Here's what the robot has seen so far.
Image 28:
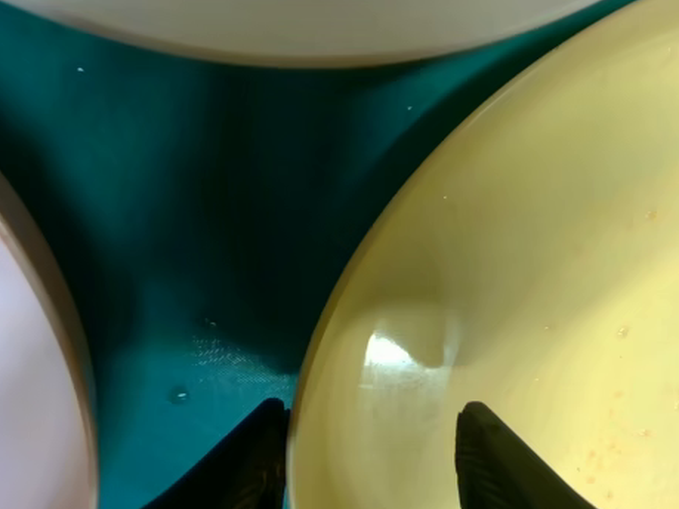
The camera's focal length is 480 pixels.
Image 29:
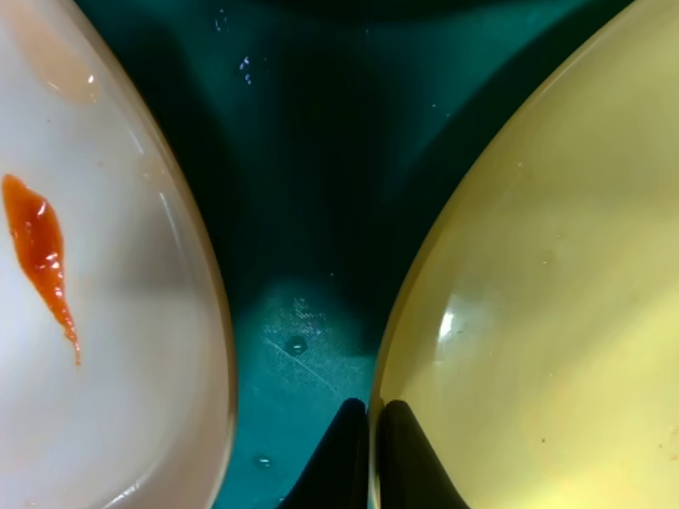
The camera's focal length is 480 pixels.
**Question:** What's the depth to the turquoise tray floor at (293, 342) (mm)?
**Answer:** 107

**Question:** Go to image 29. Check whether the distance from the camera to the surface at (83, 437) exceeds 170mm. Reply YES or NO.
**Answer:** NO

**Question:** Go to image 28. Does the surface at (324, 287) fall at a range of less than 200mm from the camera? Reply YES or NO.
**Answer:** YES

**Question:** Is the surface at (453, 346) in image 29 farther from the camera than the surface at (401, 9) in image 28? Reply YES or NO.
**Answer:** YES

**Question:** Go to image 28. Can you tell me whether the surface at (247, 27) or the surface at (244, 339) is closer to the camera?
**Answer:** surface at (247, 27)

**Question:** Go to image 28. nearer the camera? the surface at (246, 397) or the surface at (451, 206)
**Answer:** surface at (451, 206)

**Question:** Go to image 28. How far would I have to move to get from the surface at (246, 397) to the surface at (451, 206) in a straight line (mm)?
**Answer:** 63

